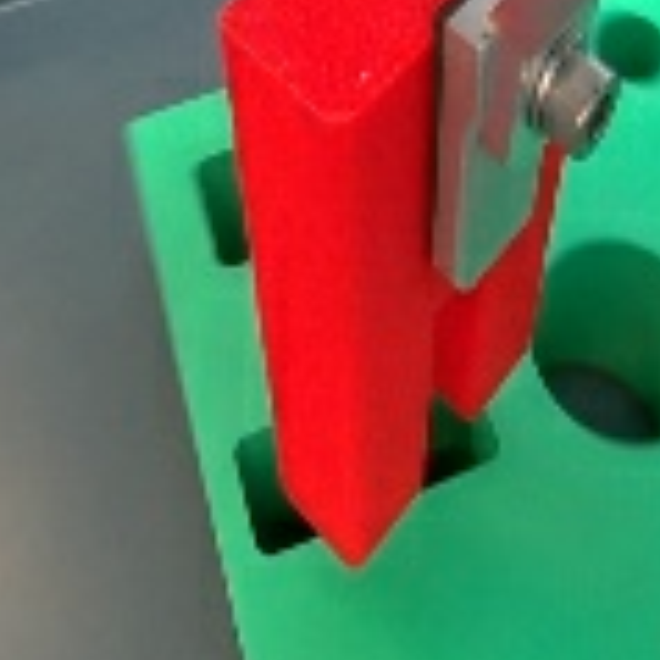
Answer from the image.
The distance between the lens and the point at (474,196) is 13 cm.
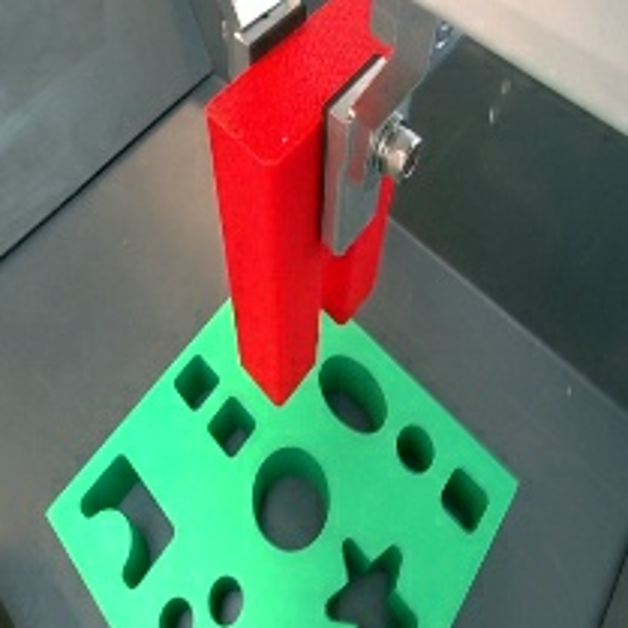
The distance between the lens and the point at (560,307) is 40 cm.
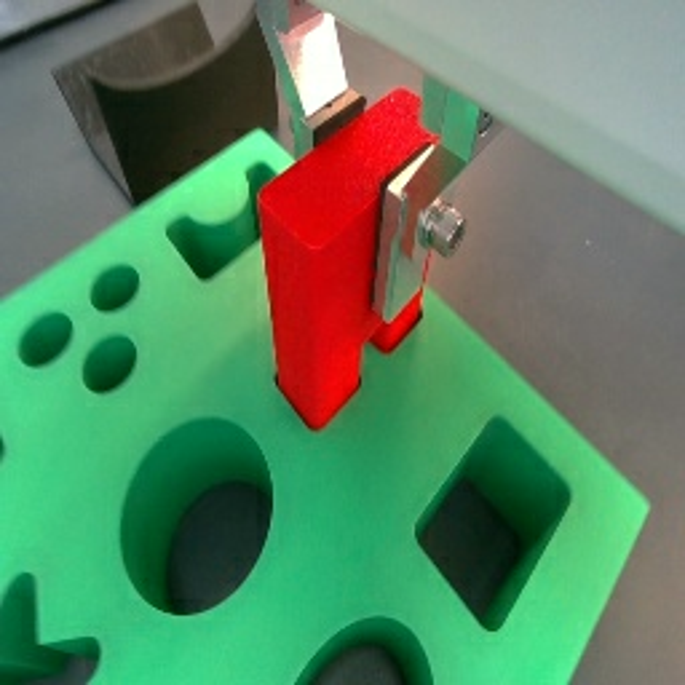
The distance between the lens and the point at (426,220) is 12 cm.
